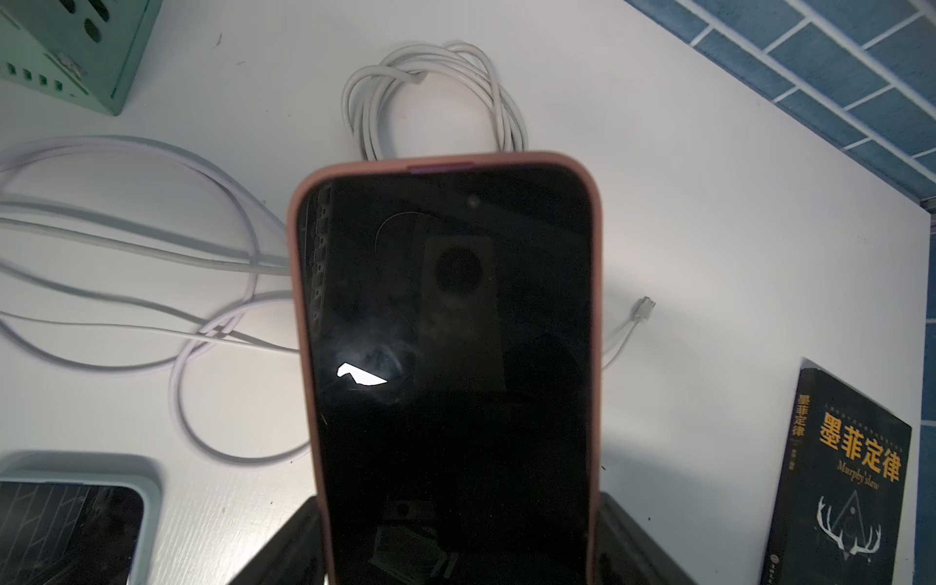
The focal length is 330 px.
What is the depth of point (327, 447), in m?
0.078
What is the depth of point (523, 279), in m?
0.071
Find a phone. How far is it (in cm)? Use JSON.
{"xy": [453, 486], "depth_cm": 7.7}
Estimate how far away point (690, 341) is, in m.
0.286
